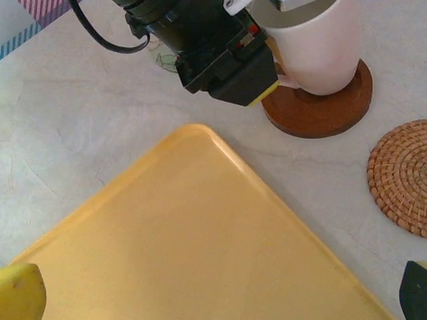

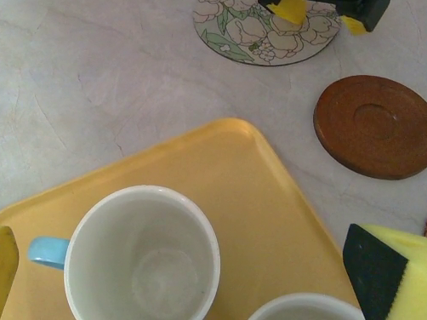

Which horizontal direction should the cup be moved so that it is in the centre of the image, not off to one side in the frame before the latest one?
left

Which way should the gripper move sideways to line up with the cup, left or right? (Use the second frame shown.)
left

